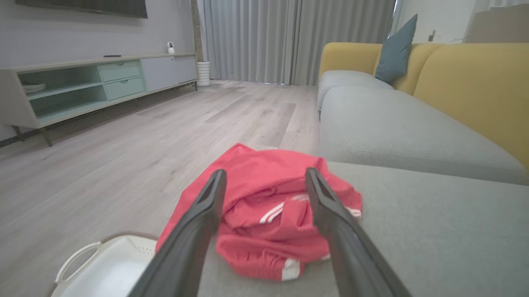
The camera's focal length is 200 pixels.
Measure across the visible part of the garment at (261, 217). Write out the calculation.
Real size ≈ 17.7 cm
Edge pixels: (245, 275), (281, 150)
Apparent size = √((281 − 245)² + (275 − 150)²) = 130 px
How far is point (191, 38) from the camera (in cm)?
319.3
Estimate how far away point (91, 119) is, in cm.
181.1
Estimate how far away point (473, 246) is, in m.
0.253
